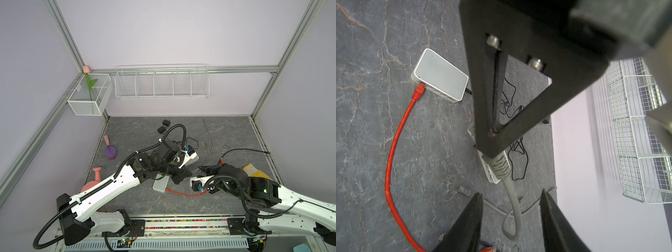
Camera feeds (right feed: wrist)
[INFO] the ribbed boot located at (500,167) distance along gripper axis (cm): 1.7
